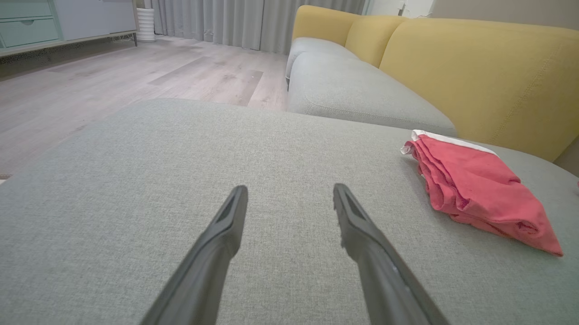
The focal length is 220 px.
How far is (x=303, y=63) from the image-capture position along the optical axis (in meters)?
1.212

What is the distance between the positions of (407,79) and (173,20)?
3685 mm

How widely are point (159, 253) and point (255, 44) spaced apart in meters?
3.940

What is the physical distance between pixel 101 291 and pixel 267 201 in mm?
158

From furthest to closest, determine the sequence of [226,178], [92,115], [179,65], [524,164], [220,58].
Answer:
1. [220,58]
2. [179,65]
3. [92,115]
4. [524,164]
5. [226,178]

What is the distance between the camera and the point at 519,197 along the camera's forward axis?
0.261m

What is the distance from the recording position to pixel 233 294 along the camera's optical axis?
0.174m

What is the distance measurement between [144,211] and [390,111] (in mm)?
732

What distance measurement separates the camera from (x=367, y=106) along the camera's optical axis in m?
0.717

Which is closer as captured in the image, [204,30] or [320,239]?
[320,239]

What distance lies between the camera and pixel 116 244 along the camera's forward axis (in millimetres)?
188

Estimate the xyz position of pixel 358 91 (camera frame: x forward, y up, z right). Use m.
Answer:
(0.780, 0.288, 0.243)

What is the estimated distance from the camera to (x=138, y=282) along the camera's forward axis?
0.170 m

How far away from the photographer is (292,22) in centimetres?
331.9

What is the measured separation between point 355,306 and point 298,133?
0.276m

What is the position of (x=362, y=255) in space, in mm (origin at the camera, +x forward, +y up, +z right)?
(77, -29, 26)

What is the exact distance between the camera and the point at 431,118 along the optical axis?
0.739 meters

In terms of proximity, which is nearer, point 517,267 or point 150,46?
point 517,267

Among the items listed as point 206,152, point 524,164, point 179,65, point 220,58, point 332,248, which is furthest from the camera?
point 220,58

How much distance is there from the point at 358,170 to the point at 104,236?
0.297 m

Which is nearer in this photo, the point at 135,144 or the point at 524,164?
the point at 135,144

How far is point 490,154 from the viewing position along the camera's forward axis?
1.048 ft

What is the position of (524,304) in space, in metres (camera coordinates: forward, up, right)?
(0.199, -0.129, 0.229)
